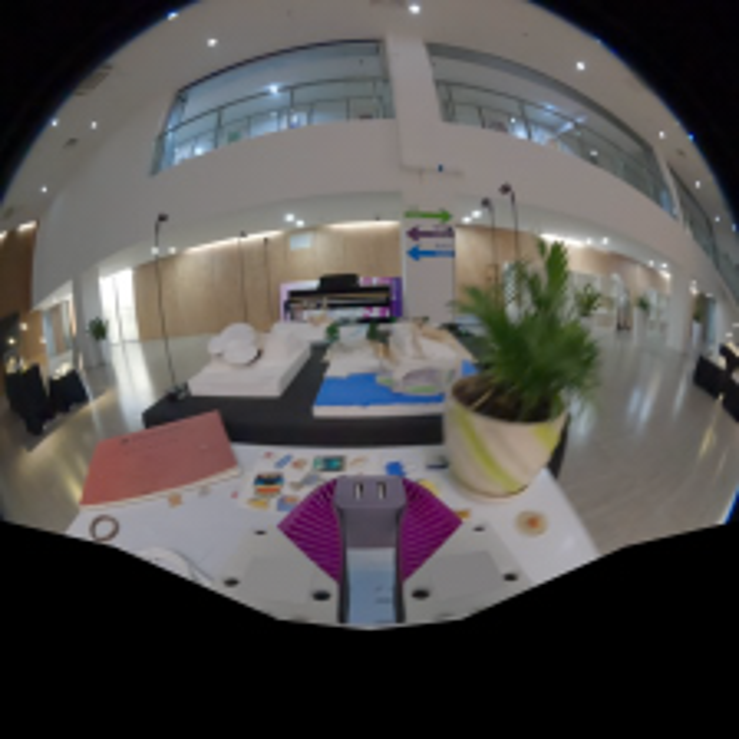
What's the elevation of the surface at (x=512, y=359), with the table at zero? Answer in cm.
21.8 centimeters.

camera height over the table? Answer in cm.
31.2 centimeters.

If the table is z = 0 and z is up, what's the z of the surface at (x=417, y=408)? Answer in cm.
0.0 centimeters.

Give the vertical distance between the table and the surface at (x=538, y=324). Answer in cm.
25.9 centimeters.

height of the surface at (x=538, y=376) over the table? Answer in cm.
20.3 centimeters.

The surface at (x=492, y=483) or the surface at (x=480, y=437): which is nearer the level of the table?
The surface at (x=492, y=483).

